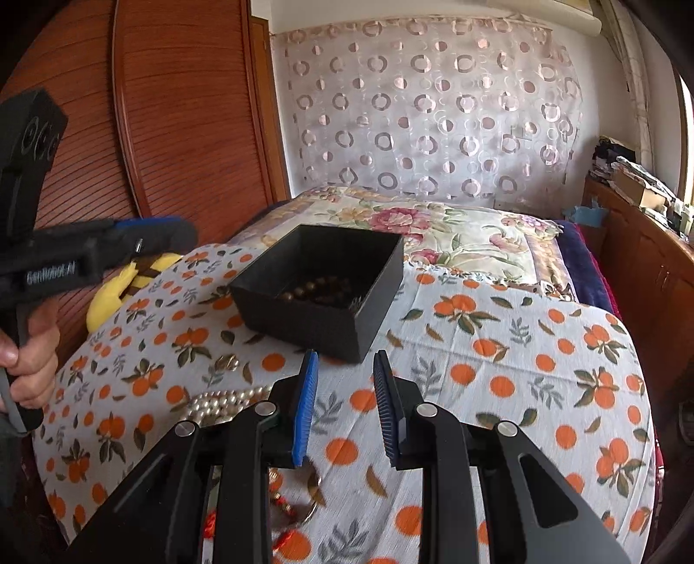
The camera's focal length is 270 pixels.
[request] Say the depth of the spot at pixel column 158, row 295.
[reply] 13.0 in
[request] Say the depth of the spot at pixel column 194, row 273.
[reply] 14.6 in
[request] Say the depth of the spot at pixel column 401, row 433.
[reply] 2.8 in
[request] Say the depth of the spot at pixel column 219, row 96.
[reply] 32.6 in
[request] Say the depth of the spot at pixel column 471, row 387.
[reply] 7.0 in
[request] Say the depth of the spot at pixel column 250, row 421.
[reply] 2.8 in
